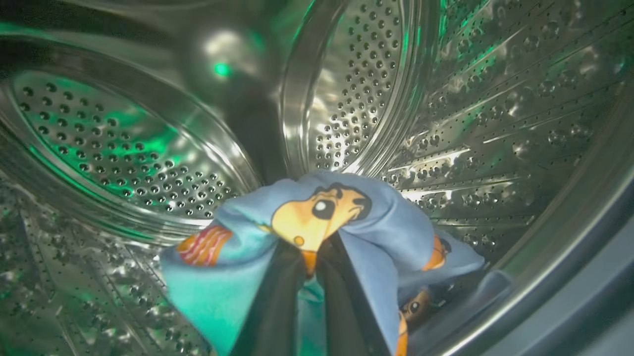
Find the depth of the steel drum near (446,123). Report lengths in cm. -> 30.8
Find the depth of the surface at (114,31). Report lengths in cm. -> 21.5
Give me the range from the camera to the surface at (166,202). Report lengths in cm. -> 35.2
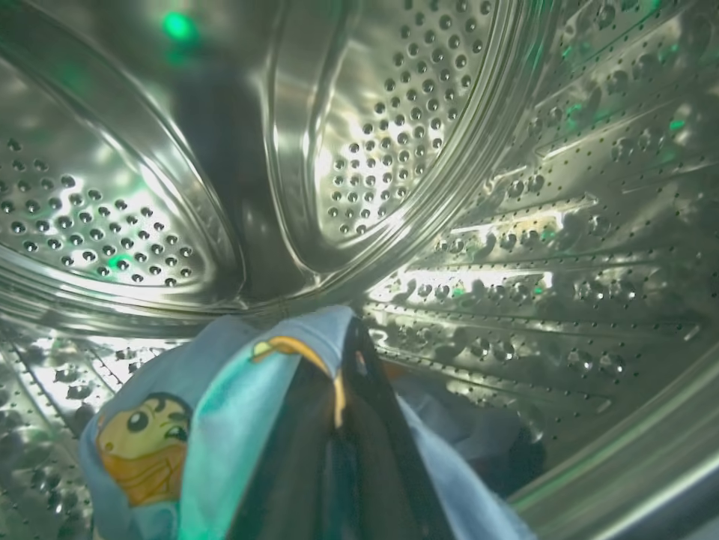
Find the depth of the steel drum near (59,187). Report lengths in cm. -> 26.6
Find the depth of the surface at (82,313). Report lengths in cm. -> 30.6
Give me the range from the camera to the surface at (705,304). Report lengths in cm. -> 18.5
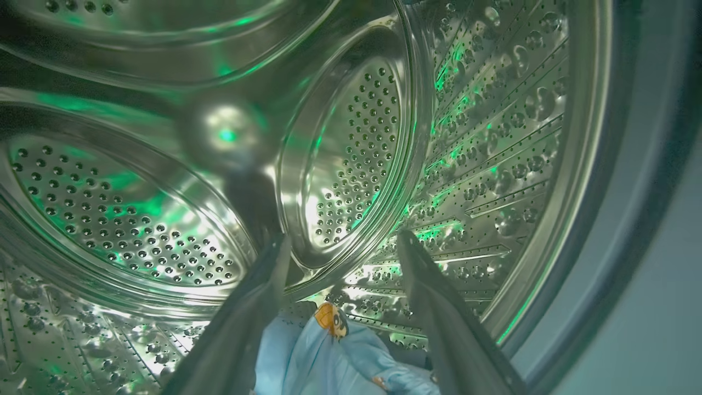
Find the depth of the washing machine near (356,163). Report lengths in cm. -> 39.4
Find the depth of the surface at (429,145). Report lengths in cm. -> 37.9
Give me the range from the camera to the surface at (583,239). Report lengths in cm. -> 12.2
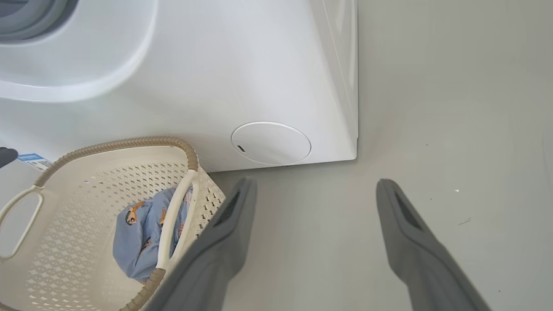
Find the depth of the surface at (176,22). Report lengths in cm. -> 25.4
Find the depth of the machine near (233,40). Report lengths in cm. -> 26.1
Give me the range from the camera to the clothes near (144,233). Report lengths in cm. -> 49.0
